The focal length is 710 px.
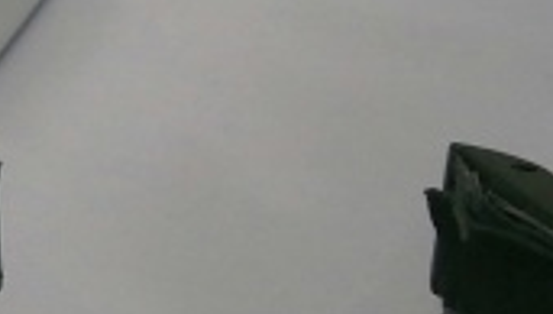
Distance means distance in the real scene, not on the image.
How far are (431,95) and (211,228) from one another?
0.239 ft

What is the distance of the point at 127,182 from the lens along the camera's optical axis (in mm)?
213

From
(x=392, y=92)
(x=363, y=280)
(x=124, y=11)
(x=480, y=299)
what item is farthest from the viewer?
(x=124, y=11)

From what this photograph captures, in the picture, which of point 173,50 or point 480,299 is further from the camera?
point 173,50

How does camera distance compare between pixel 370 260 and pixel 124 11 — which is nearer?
pixel 370 260

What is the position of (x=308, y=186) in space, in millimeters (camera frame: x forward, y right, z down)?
(201, 8, 8)

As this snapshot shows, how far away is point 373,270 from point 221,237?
4.2cm

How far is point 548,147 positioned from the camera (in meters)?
0.194

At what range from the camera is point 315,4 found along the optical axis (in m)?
0.236

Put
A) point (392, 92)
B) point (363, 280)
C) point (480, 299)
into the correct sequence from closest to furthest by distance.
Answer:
point (480, 299) < point (363, 280) < point (392, 92)

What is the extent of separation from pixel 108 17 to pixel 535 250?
204mm

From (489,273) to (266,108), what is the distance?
133 millimetres

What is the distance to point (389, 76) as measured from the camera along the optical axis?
0.708 feet

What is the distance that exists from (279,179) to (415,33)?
62mm

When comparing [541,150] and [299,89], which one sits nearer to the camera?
[541,150]

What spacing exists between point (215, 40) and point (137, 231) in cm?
7.3

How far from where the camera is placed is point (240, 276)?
0.625ft

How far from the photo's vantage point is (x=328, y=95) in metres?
0.216

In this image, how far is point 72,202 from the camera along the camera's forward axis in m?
0.214

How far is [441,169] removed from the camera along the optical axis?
0.197 metres

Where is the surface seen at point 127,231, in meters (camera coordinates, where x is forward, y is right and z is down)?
(0.204, -0.044, 0.022)

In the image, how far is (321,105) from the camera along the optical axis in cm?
21.5

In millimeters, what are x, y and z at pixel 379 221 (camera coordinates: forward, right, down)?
(192, 26, 17)
